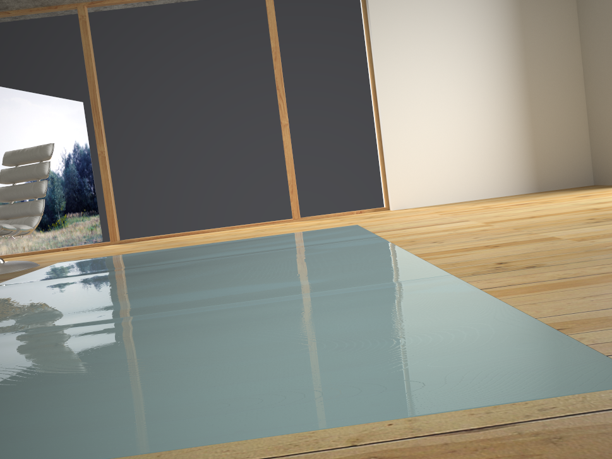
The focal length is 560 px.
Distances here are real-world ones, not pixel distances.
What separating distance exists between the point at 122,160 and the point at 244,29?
1813 mm

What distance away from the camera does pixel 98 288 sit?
2.79 m

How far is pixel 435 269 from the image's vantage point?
2176mm

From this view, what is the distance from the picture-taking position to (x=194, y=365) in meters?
1.33

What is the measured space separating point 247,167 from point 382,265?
3534 millimetres

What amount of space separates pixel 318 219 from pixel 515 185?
2.05m

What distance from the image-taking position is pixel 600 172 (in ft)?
18.4

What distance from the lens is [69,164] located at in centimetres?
566

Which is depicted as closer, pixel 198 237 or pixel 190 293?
pixel 190 293

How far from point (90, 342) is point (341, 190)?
14.1ft

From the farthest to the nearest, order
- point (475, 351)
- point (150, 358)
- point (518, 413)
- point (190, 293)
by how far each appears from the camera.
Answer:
point (190, 293), point (150, 358), point (475, 351), point (518, 413)

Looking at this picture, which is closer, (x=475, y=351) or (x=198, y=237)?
(x=475, y=351)

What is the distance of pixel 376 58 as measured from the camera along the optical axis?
18.3ft

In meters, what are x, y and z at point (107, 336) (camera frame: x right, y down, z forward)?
(-0.62, 0.33, 1.75)

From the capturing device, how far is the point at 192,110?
18.6 feet

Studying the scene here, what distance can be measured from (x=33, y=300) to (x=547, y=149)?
16.4 ft

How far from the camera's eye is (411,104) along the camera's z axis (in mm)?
5617

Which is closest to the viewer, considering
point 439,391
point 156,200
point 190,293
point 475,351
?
point 439,391

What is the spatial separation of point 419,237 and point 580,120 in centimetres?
348

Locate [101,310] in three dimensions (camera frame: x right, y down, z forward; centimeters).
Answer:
(-80, 32, 219)

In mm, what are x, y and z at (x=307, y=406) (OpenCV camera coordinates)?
(3, 317, 1012)

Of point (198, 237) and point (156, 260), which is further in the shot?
point (198, 237)

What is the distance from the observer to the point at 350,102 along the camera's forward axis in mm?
5740
